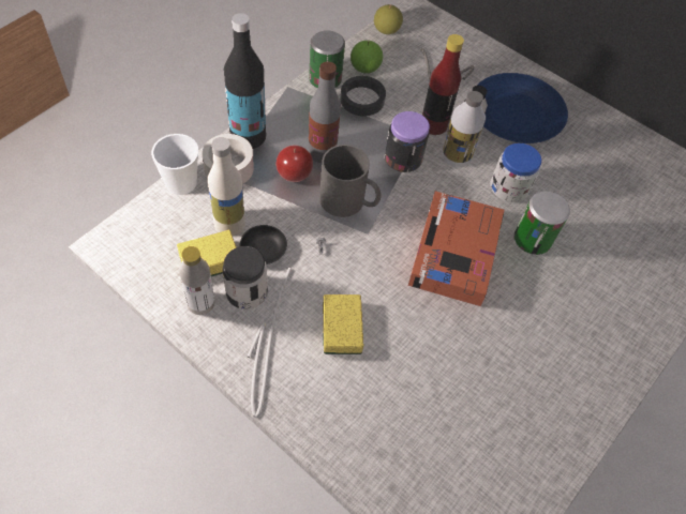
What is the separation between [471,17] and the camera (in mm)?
1699

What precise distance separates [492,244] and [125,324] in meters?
1.189

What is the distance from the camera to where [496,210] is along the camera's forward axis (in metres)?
1.362

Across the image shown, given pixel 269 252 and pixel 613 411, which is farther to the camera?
pixel 269 252

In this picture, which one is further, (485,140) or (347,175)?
(485,140)

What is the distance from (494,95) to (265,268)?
710 mm

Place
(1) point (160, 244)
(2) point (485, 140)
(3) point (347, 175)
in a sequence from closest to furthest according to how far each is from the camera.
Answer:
(1) point (160, 244) → (3) point (347, 175) → (2) point (485, 140)

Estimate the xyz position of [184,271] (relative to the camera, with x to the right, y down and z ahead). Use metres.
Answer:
(-0.258, 0.024, 1.143)

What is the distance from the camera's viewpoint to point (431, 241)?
4.306 ft

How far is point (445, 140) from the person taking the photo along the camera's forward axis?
4.768ft

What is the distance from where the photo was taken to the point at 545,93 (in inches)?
62.47

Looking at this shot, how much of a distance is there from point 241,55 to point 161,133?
126.3 centimetres

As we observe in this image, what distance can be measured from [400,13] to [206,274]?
33.28 inches

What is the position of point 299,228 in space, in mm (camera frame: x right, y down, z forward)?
(-84, -55, 1363)

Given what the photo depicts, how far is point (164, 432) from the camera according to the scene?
1885 mm

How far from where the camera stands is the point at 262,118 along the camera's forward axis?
140.9 cm

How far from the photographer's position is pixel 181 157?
4.555 ft
